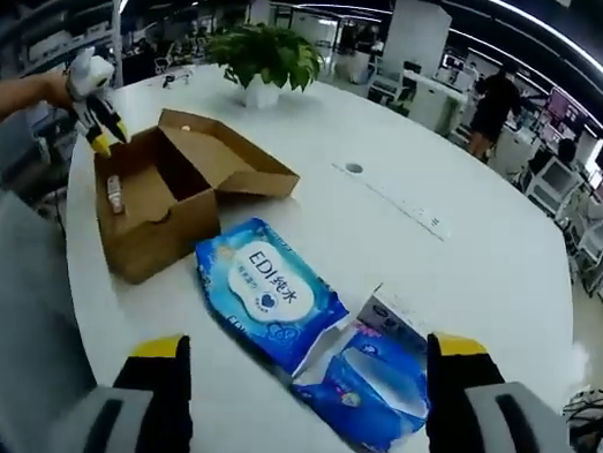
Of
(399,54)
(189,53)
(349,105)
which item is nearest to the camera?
(349,105)

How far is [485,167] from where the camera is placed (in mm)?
707

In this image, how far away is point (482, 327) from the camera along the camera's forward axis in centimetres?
27.5

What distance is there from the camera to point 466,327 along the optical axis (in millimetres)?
275

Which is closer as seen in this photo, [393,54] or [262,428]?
[262,428]

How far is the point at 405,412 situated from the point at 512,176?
3.037 metres

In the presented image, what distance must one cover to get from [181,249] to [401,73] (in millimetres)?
3335

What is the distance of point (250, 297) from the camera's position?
254mm

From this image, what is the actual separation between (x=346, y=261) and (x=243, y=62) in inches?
24.65

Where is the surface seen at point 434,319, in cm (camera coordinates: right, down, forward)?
(18.5, 13.0, 28.5)

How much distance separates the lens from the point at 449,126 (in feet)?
8.518

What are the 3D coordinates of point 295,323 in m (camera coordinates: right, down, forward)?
(-0.006, 0.102, 0.241)

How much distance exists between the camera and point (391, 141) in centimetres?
68.0

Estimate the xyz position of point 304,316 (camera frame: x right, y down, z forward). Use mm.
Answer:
(3, 96, 248)

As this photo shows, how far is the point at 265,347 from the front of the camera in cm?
21.8

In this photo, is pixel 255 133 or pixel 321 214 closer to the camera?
pixel 321 214

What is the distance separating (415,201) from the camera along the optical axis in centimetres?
47.4

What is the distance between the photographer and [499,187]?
0.617 m

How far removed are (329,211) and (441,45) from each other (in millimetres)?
5734

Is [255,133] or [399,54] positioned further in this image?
[399,54]

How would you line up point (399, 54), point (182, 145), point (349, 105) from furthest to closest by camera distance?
point (399, 54) → point (349, 105) → point (182, 145)

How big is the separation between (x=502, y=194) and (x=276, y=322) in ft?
2.600

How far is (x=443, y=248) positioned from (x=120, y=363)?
527 mm
